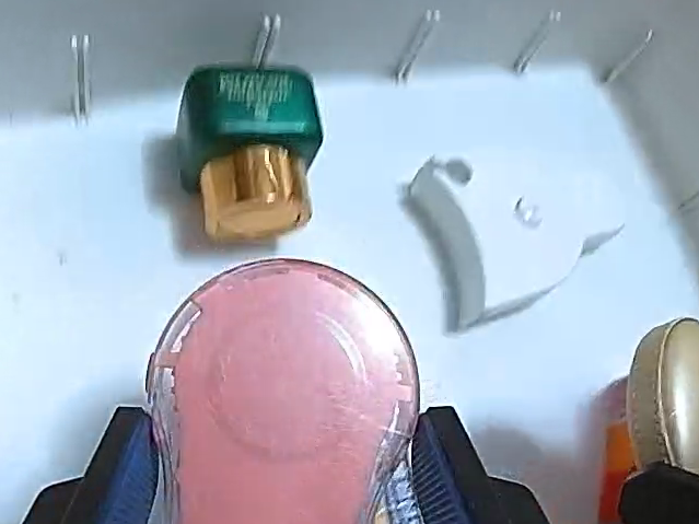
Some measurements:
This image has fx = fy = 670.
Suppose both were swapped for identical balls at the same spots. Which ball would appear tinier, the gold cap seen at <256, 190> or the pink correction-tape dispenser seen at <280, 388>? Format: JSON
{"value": "the gold cap"}
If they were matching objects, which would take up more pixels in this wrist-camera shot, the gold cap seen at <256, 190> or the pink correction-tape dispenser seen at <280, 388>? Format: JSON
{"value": "the pink correction-tape dispenser"}
